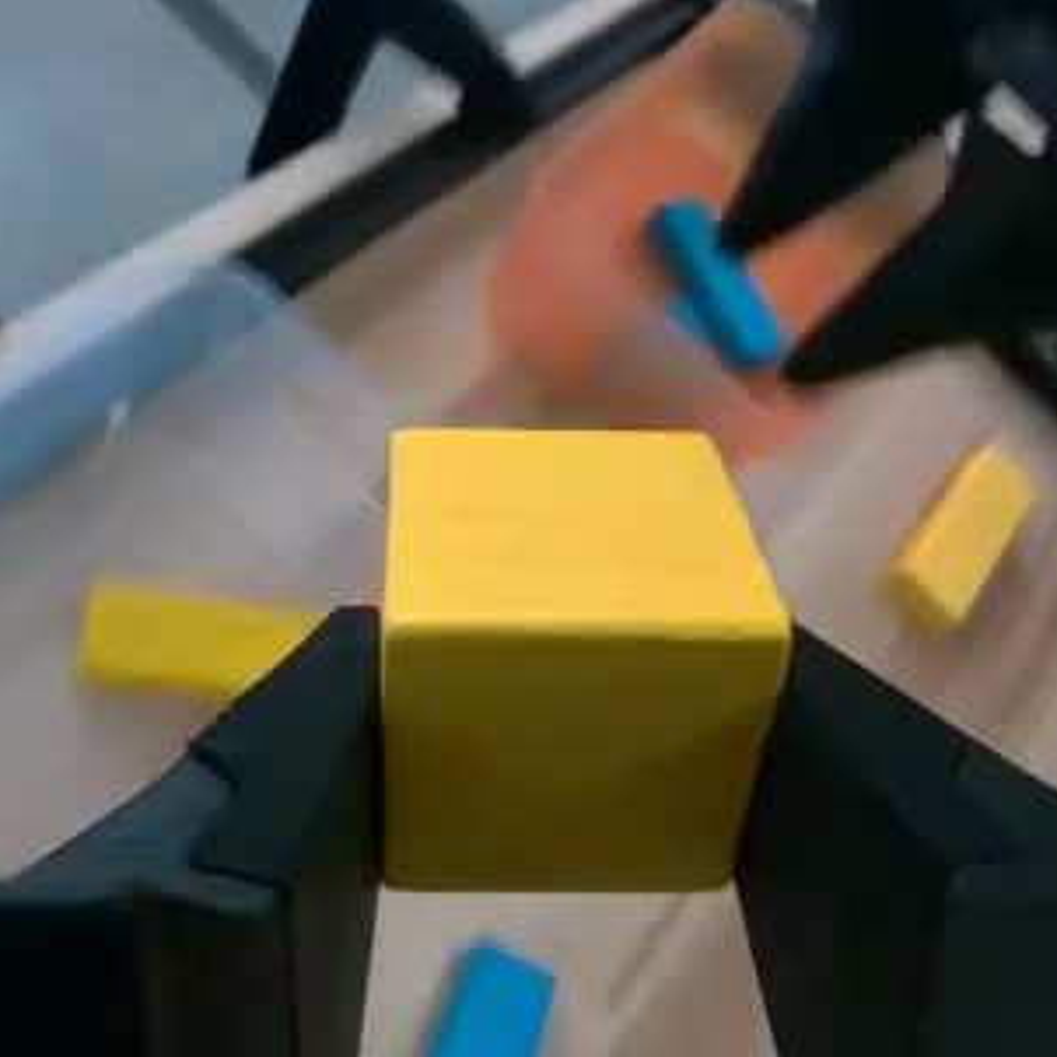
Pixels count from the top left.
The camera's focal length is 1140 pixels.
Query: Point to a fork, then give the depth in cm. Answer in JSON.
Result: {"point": null, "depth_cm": null}
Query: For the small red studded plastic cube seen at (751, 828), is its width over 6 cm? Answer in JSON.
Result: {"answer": null}
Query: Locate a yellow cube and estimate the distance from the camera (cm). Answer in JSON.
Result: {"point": [579, 642], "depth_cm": 8}
